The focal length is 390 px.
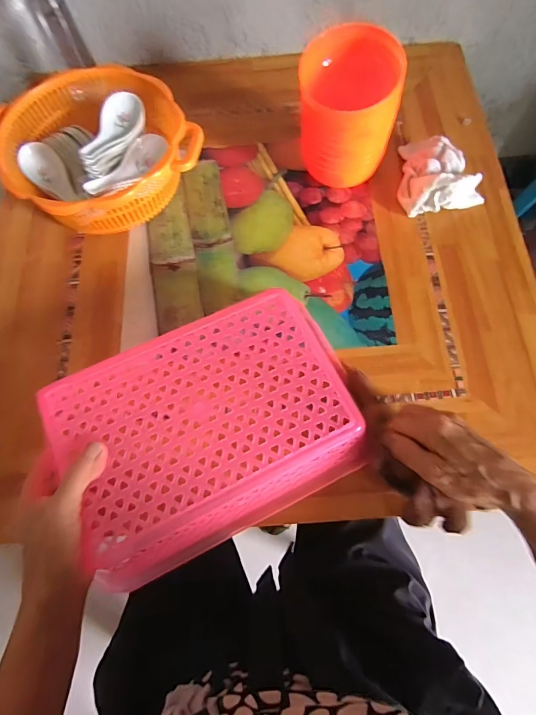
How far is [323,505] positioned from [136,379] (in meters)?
0.225

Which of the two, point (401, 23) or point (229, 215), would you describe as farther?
point (401, 23)

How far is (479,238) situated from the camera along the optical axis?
48.2cm

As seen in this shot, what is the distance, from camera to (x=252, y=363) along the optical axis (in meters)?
0.360

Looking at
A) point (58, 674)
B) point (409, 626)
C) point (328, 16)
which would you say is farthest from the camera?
point (328, 16)

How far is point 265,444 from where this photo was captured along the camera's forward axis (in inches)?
13.19

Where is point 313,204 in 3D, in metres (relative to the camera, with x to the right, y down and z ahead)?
(0.059, -0.201, 0.514)

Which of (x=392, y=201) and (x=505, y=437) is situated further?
(x=392, y=201)

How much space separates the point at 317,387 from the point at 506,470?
15.9 cm

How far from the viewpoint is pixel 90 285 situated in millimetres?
484

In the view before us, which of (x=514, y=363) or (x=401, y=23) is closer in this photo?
(x=514, y=363)

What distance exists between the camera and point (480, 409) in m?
0.416

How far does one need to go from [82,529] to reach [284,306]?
25.6 cm

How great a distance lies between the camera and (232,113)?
1.856ft

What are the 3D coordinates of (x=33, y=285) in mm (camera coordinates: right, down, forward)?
(-293, -90, 489)

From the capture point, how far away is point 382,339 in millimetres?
448

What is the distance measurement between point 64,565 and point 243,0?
71.1 centimetres

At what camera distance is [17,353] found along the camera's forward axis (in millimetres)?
456

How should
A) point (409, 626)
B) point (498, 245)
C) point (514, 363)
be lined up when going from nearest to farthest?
1. point (409, 626)
2. point (514, 363)
3. point (498, 245)

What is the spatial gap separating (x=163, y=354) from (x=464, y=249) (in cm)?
37.9

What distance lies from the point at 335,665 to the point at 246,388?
0.274m

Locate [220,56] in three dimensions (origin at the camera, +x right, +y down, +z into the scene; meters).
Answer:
(-0.074, -0.464, 0.603)

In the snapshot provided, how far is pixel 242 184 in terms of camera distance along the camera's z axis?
0.530 metres
